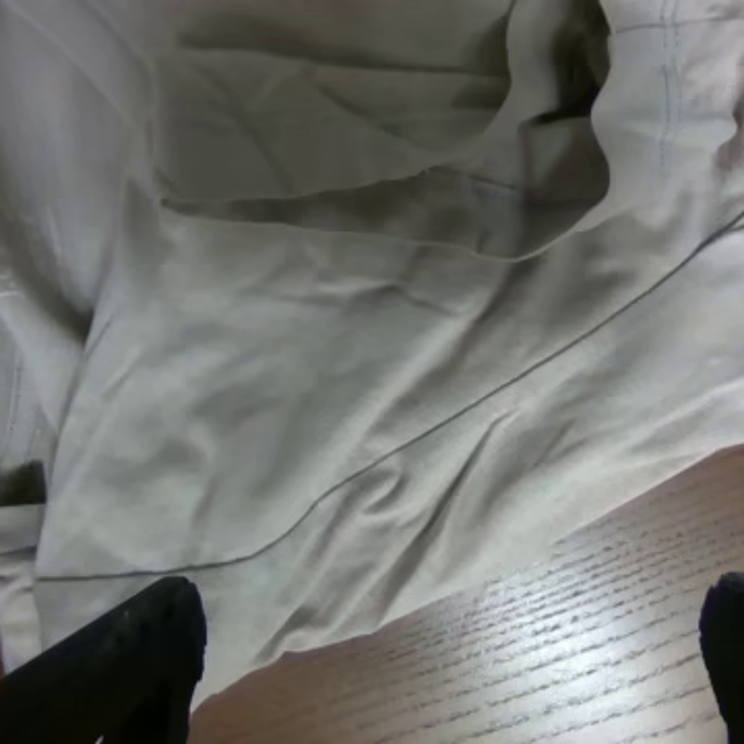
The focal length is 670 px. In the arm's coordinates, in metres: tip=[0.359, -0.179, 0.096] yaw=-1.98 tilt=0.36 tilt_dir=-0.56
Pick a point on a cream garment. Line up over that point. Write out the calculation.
Cream garment: pixel (406, 290)
Going straight down, the gripper lands at: (432, 450)
Offset right in the image ≈ -0.008 m
Offset up in the image ≈ 0.047 m
Image right, in the arm's axes = (cos(yaw), sin(yaw)) = (cos(-1.98), sin(-1.98)) = (-0.398, -0.917)
Image up, in the arm's axes = (-sin(yaw), cos(yaw)) = (0.917, -0.398)
Move = offset right × image right + offset up × image up = -0.008 × (-0.398, -0.917) + 0.047 × (0.917, -0.398) = (0.046, -0.011) m
Target = tip + move = (0.359, -0.179) + (0.046, -0.011) = (0.405, -0.190) m
Distance to move = √(0.046² + (-0.011)²) = 0.047 m
Lined up already (within 0.02 m)? 0.047 ≥ 0.02, so no
